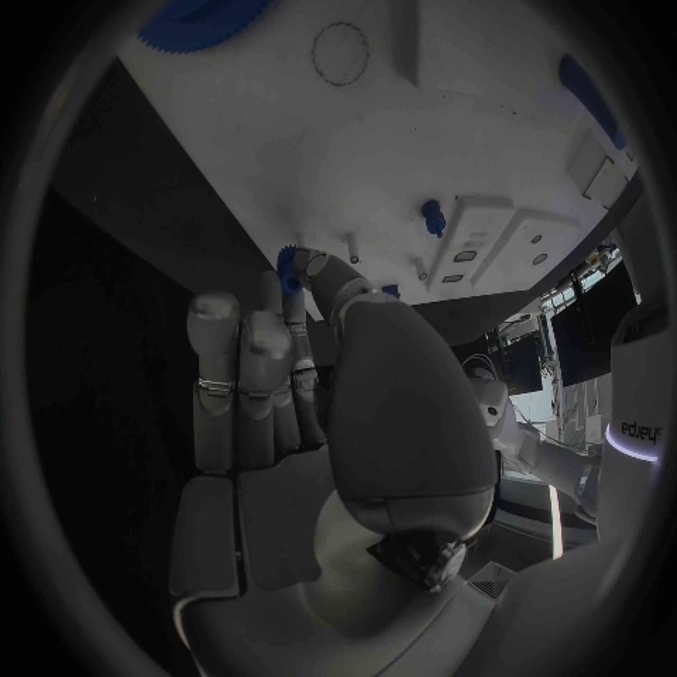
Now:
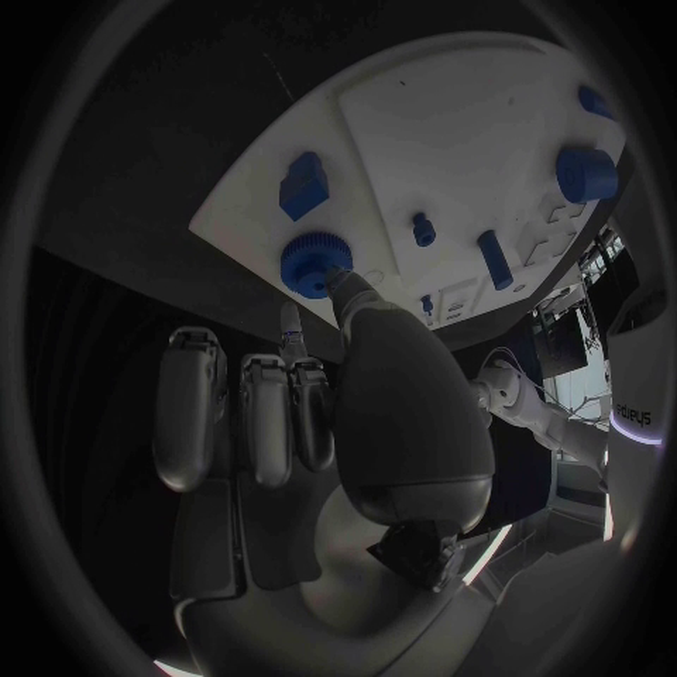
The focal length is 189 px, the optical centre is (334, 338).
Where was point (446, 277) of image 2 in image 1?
[477, 164]
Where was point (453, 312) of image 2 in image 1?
[456, 268]
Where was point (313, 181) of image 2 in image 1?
moved
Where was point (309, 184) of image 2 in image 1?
moved
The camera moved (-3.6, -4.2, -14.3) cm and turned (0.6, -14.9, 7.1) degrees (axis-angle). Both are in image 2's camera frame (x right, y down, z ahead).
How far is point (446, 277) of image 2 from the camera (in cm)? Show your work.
Match in image 1: (477, 164)
Lens distortion: too large to triangulate
Depth ≈ 19.9 cm
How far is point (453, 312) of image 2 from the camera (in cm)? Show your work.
Match in image 1: (456, 268)
Lens distortion: too large to triangulate
Depth ≈ 27.8 cm
